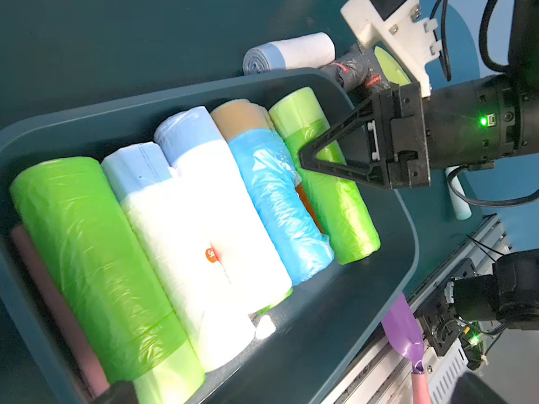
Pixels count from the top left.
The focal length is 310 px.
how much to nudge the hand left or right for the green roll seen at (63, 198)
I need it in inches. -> left 4.8 in
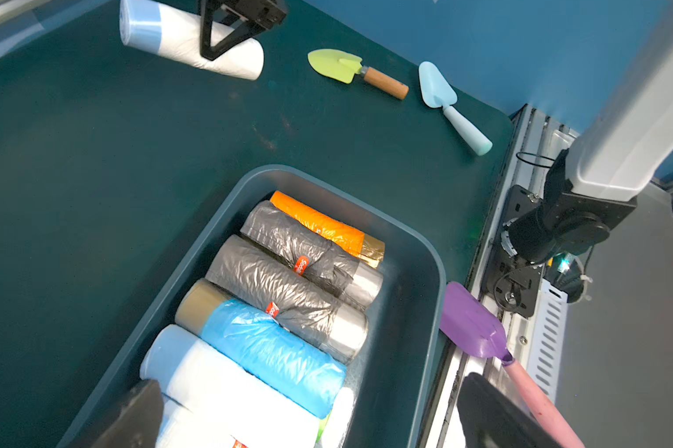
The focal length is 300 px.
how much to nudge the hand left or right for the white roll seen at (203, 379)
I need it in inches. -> left 3.2 in
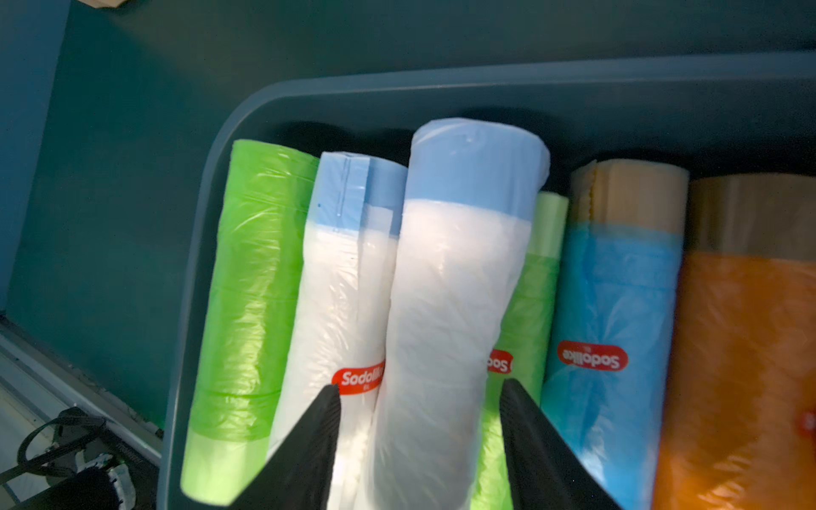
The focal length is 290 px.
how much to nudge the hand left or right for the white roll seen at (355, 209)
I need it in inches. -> left 1.0 in
